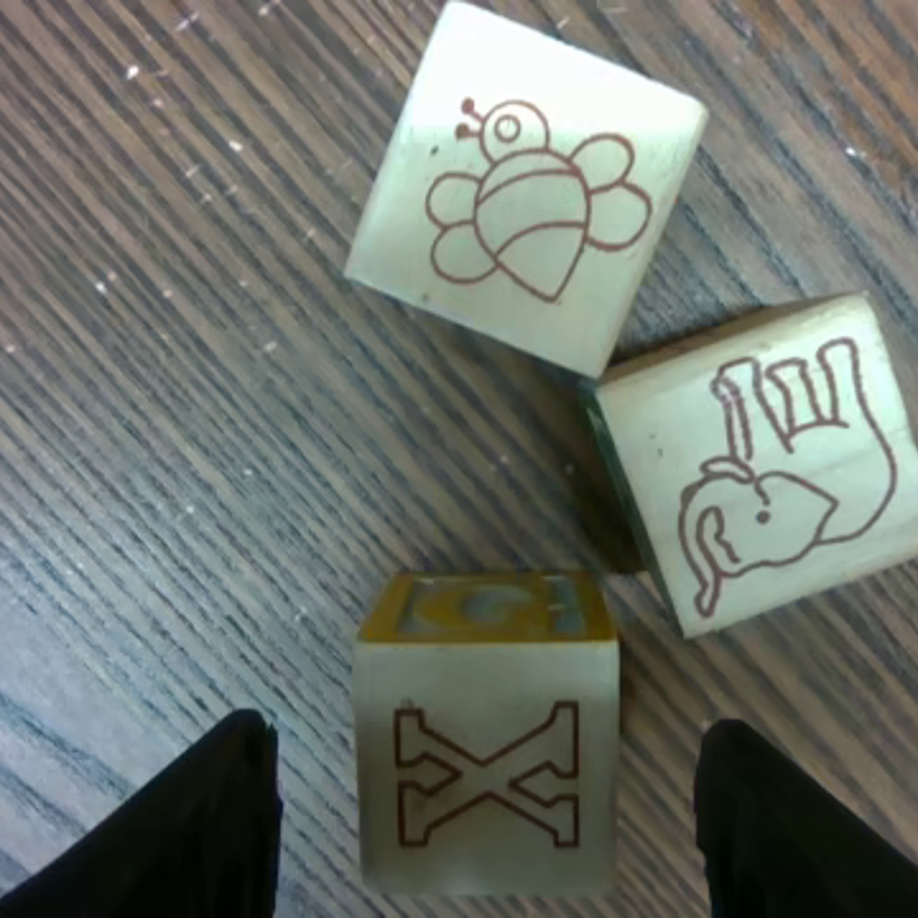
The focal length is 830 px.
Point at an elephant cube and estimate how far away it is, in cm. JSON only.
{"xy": [750, 419], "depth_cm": 8.7}
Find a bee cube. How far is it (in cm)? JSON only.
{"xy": [541, 151], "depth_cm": 8.4}
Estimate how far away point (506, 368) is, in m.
0.117
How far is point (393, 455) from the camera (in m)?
0.119
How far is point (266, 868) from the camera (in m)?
0.087
